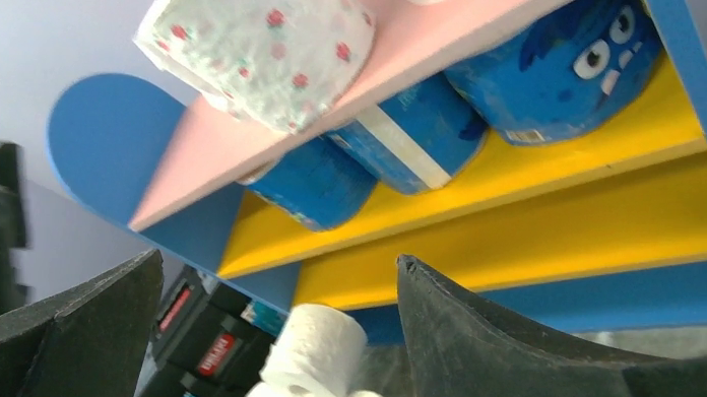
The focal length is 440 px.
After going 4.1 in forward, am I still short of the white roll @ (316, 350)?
Yes.
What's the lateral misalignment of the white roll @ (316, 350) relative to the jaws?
Right: 1.3 in.
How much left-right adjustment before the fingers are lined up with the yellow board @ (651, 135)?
Right: 8.5 in.
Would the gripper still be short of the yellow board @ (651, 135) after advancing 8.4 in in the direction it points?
No.
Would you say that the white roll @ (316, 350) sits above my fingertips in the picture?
No.
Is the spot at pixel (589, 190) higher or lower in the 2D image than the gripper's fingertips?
Higher.
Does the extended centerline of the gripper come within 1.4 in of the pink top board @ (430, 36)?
No.
